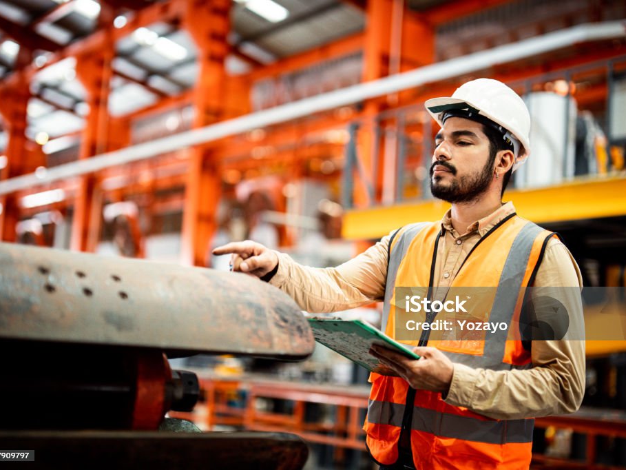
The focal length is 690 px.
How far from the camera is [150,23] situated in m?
17.7

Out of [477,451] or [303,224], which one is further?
[303,224]

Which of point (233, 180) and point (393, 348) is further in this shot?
point (233, 180)

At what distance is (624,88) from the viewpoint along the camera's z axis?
7.23m

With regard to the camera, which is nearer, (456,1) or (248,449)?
(248,449)

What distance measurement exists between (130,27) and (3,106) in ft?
22.9

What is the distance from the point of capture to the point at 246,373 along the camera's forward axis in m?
13.4

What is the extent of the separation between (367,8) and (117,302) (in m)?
14.1

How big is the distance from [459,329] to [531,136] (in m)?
6.29

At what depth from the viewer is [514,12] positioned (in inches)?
577

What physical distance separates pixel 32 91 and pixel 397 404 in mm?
23777

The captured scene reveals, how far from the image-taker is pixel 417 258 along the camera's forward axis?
234 centimetres

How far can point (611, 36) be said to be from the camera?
9.98m

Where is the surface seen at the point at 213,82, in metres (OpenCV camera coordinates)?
(-2.30, -3.54, 16.01)

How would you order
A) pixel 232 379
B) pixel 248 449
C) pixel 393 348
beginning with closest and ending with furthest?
pixel 248 449
pixel 393 348
pixel 232 379

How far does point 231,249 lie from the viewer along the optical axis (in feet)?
6.80

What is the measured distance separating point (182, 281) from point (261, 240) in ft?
59.8

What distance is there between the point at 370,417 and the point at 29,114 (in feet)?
88.9

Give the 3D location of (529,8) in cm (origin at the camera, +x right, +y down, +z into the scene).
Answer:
(459, -480, 1451)

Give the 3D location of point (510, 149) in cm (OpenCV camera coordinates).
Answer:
(66, -29, 230)

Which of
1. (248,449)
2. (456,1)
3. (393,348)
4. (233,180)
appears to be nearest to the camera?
(248,449)

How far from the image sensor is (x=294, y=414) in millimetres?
11954

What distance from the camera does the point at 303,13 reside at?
17633mm
